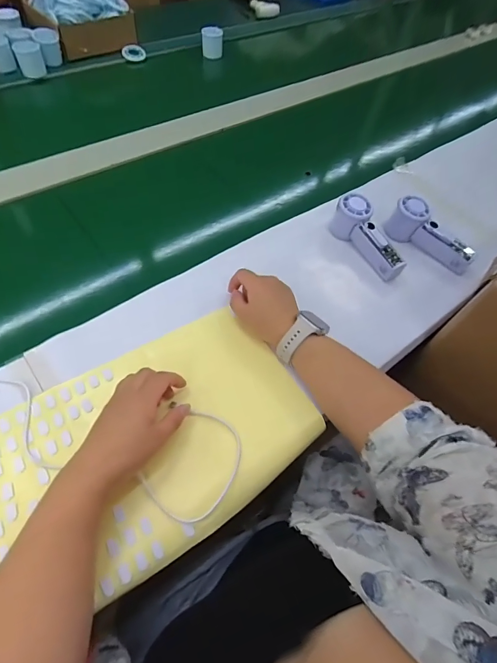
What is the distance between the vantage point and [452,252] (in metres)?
0.61

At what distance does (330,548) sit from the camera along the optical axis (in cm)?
27.4

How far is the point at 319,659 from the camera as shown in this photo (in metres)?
0.24

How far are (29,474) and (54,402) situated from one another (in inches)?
3.14

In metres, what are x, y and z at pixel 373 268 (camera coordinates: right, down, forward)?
(0.199, -0.100, 0.586)

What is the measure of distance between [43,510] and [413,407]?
0.37 meters

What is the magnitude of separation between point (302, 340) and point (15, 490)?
1.159 ft

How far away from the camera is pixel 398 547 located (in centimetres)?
28.2

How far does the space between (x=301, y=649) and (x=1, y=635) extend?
0.22 m

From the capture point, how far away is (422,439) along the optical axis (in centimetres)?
36.1

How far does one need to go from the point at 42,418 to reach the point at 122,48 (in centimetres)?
98.9

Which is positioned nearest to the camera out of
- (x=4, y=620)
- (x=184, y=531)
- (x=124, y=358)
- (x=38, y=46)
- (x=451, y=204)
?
(x=4, y=620)

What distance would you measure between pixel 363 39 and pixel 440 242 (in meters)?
1.62

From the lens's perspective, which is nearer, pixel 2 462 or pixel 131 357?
pixel 2 462

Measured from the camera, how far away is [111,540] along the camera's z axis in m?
0.36

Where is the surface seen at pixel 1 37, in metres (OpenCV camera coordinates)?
(-0.563, -0.670, 0.837)

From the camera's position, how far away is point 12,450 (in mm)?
401

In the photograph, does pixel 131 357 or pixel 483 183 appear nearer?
pixel 131 357

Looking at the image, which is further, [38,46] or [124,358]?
[38,46]

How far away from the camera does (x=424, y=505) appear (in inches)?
12.87

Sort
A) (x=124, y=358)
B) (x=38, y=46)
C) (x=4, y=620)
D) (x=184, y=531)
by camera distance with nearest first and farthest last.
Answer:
1. (x=4, y=620)
2. (x=184, y=531)
3. (x=124, y=358)
4. (x=38, y=46)

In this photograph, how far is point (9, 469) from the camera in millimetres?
391

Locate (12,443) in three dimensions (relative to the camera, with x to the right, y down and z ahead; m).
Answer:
(-0.260, 0.123, 0.404)
